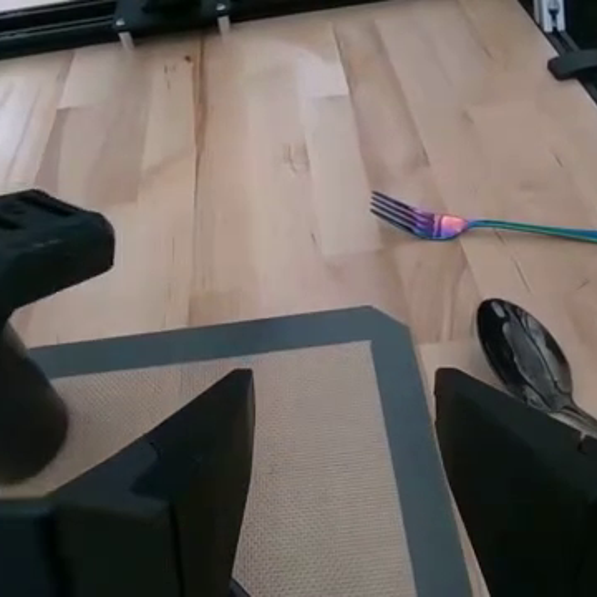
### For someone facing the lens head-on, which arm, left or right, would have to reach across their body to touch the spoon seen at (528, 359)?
Right.

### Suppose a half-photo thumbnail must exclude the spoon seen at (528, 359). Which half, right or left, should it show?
Left.

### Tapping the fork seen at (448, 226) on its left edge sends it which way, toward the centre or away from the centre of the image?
Away from the centre.

